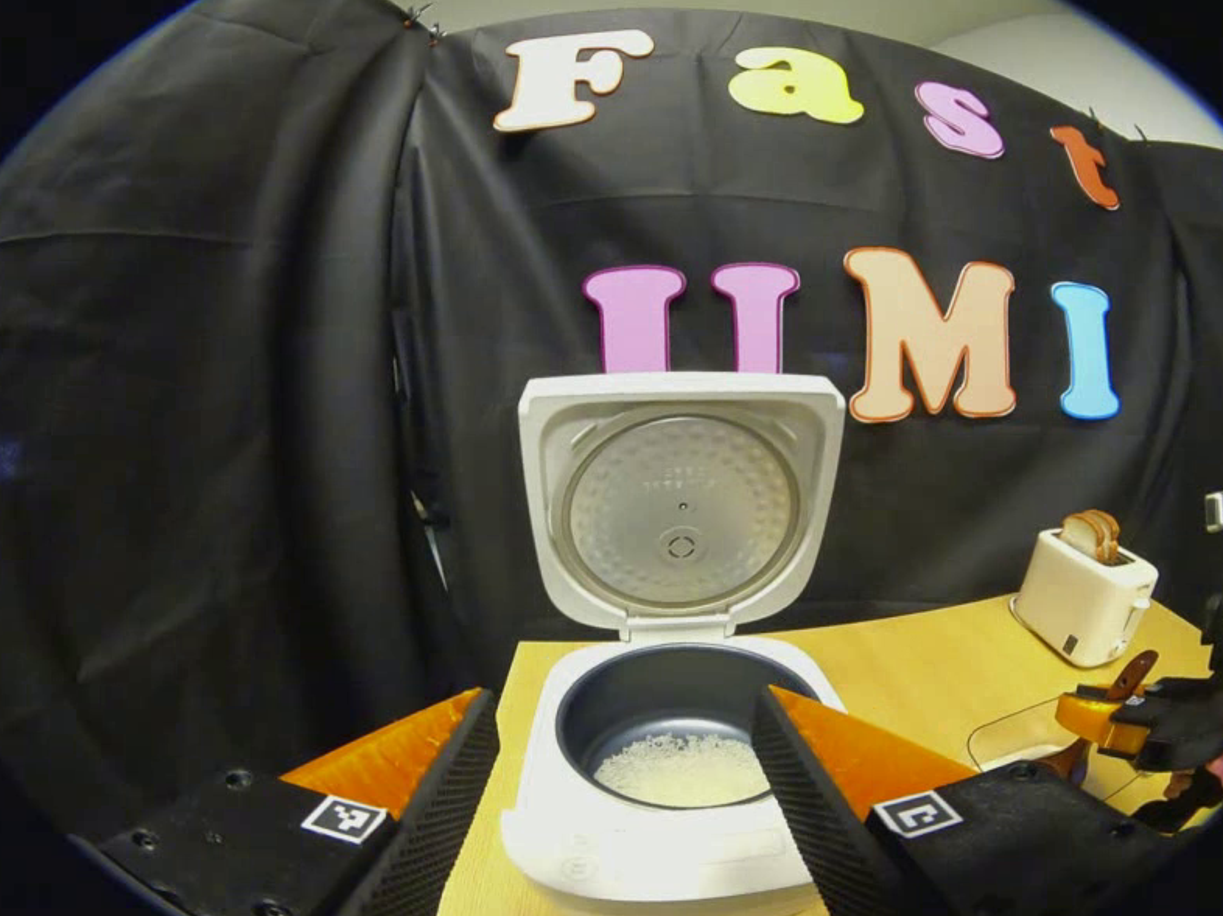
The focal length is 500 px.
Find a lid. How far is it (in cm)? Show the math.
Location: (676, 459)
Edge pixels: (529, 509), (829, 499)
Size in the image = √((829 - 529)² + (509 - 499)²) = 300 px
Real size ≈ 22.1 cm
Depth = focal length · real size / size in the image = 500 · 22.1 / 300 = 36.8 cm
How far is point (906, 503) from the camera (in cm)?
69.5
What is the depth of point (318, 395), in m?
0.504
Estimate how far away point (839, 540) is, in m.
0.729
